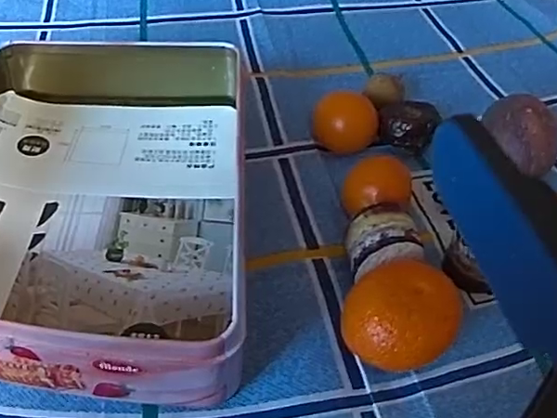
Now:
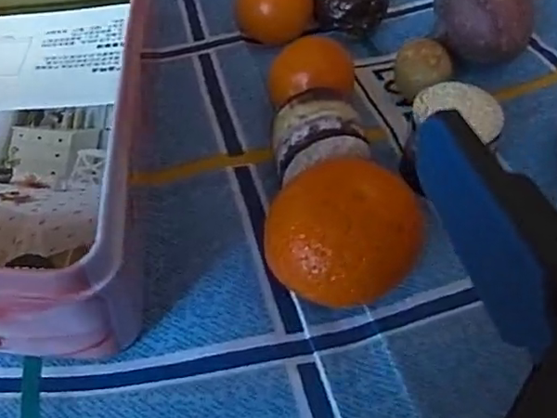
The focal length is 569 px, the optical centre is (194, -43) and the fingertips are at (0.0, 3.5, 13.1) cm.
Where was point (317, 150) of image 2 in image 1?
[385, 253]
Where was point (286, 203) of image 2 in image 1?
[362, 294]
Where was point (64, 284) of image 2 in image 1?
[204, 353]
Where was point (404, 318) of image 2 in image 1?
[440, 380]
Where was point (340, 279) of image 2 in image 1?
[400, 351]
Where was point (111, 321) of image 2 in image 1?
[224, 379]
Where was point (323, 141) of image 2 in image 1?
[390, 246]
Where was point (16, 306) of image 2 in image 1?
[159, 368]
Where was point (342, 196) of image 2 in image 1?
[405, 290]
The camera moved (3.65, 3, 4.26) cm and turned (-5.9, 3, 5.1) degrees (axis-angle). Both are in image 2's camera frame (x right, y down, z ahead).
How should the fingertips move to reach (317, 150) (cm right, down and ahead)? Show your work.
Match in image 1: (385, 253)
Lens distortion: too large to triangulate
Depth: about 16.4 cm
Right of the camera: about 3.8 cm
Down from the camera: about 5.9 cm
From the fingertips = (right, down, depth) - fingertips = (3.8, 5.9, 16.4) - (0.0, 3.5, 13.1) = (3.8, 2.4, 3.3) cm
Would the fingertips close on that exact spot? no
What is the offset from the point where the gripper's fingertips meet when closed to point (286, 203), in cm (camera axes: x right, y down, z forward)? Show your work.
Match in image 1: (362, 294)
Lens distortion: too large to triangulate
Depth: about 14.6 cm
Right of the camera: about 2.6 cm
Down from the camera: about 6.8 cm
From the fingertips = (right, down, depth) - fingertips = (2.6, 6.8, 14.6) - (0.0, 3.5, 13.1) = (2.6, 3.3, 1.5) cm
Would the fingertips close on that exact spot? no
